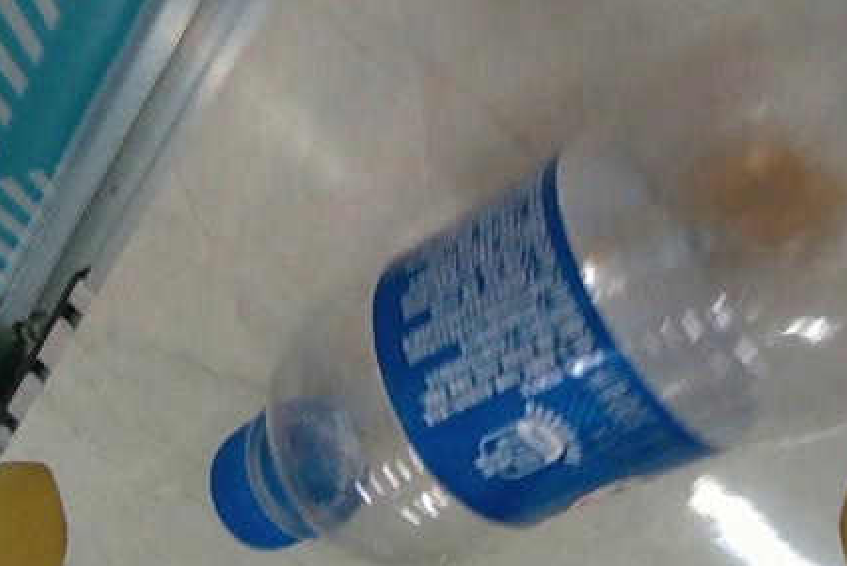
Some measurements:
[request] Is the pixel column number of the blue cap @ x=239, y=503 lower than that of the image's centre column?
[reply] yes
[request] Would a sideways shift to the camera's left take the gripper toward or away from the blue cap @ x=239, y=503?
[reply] toward
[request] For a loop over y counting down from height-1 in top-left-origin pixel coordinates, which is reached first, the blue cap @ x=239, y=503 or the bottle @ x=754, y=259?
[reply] the blue cap
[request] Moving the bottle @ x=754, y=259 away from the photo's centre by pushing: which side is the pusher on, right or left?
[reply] left
